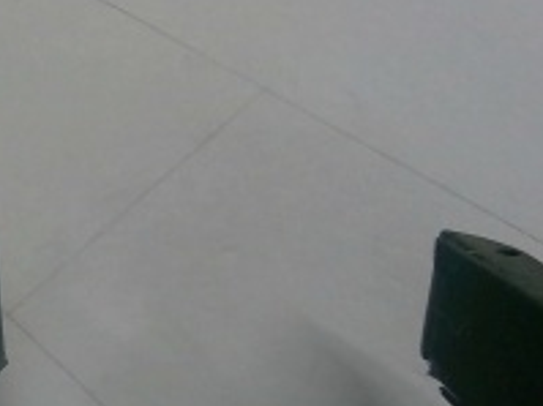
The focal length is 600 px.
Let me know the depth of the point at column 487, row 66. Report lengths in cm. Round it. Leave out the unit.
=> 19
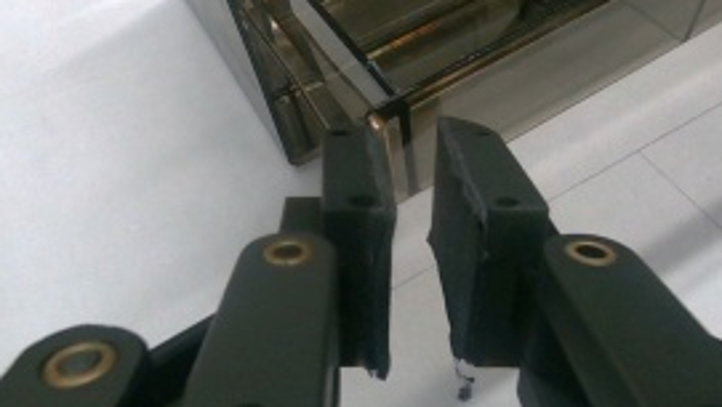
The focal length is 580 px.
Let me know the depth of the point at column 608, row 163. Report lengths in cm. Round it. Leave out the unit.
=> 20
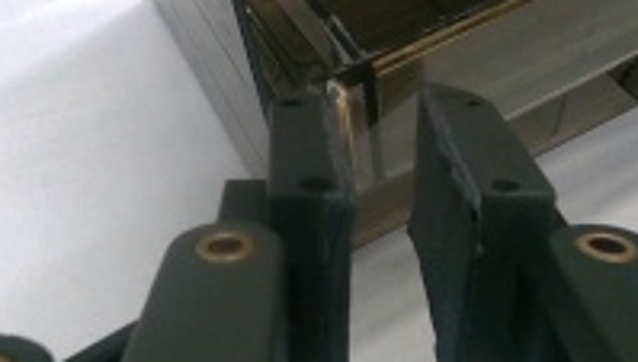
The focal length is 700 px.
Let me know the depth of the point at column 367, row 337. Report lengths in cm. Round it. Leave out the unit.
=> 18
